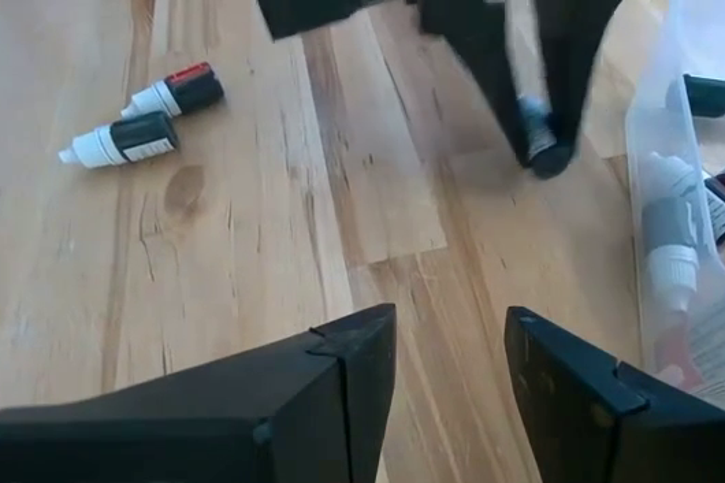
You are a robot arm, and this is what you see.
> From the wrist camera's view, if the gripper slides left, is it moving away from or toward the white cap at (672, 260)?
away from
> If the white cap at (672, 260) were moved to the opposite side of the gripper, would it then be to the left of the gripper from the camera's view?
yes
